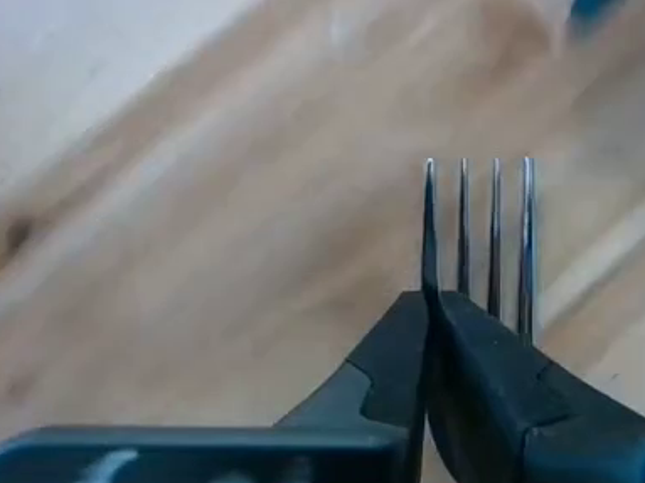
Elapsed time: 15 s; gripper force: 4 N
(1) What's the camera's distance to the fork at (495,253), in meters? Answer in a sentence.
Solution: The camera is separated from the fork at (495,253) by 0.107 meters.
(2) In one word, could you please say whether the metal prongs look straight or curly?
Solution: Straight
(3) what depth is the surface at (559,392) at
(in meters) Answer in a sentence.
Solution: The distance from the camera to the surface at (559,392) comes out to 0.063 meters.
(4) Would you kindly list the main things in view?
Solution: A fork, dark gripper jaws, a blurry brown-and-pale surface
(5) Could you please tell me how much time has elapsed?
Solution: The elapsed time is 15 seconds.
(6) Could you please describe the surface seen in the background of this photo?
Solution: It is a blurry, light brown surface with paler diagonal streaks, and a pale grey area at the upper left.
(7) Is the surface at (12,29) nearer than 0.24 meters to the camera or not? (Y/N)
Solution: Y
